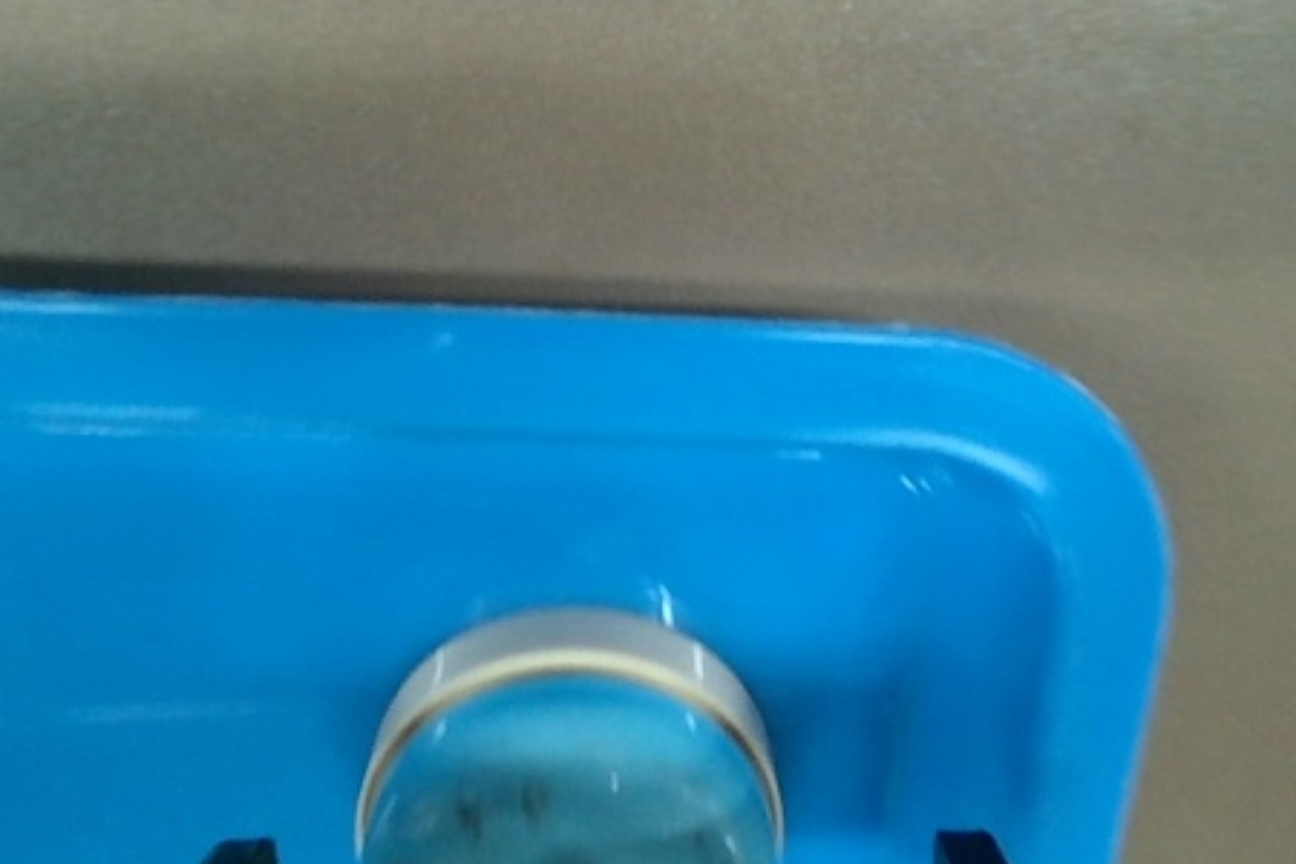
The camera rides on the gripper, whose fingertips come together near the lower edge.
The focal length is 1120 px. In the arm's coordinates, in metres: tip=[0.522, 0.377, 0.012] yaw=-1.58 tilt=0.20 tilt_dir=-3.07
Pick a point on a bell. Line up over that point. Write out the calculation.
Bell: pixel (574, 836)
Going straight down, the gripper lands at: (606, 856)
Gap right in the image ≈ -0.003 m
Gap up in the image ≈ 0.017 m
Image right, in the arm's axes = (cos(yaw), sin(yaw)) = (cos(-1.58), sin(-1.58)) = (-0.009, -1.000)
Image up, in the arm's axes = (-sin(yaw), cos(yaw)) = (1.000, -0.009)
Move = gap right * image right + gap up * image up = -0.003 * (-0.009, -1.000) + 0.017 * (1.000, -0.009) = (0.017, 0.003) m
Goal = tip + move = (0.522, 0.377) + (0.017, 0.003) = (0.539, 0.380) m
Distance to move = sqrt(0.017^2 + 0.003^2) = 0.017 m
Lined up already (within 0.02 m)? 0.017 < 0.02, so yes
